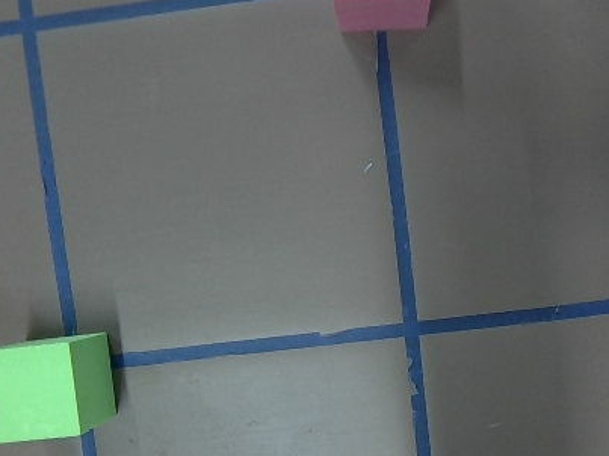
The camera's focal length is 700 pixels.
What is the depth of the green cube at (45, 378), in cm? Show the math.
Real size: about 6.4 cm
Edges: (41, 339), (53, 437)
Size in pixels = sqrt((53 - 41)^2 + (437 - 339)^2) = 99 px
Depth = focal length * real size / size in pixels = 700 * 6.4 / 99 = 45.3 cm
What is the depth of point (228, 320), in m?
0.498
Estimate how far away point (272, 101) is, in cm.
48.3
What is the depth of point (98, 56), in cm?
48.7
